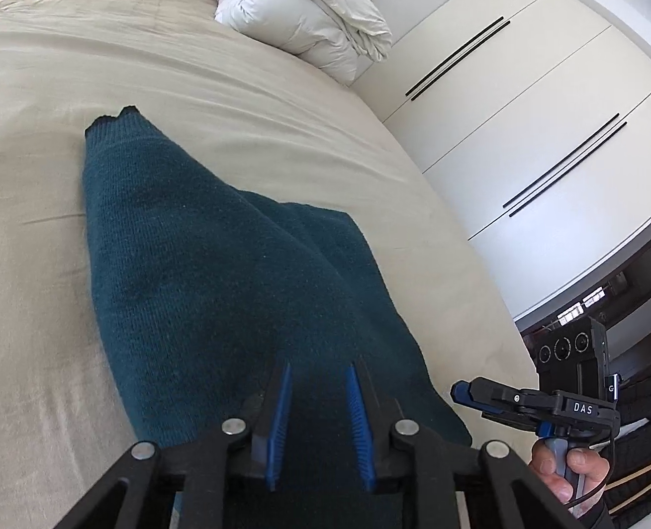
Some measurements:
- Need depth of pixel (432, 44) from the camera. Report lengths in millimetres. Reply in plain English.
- 1642 mm.
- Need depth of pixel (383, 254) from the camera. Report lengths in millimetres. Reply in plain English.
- 392 mm.
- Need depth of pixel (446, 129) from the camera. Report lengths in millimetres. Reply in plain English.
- 1638 mm.
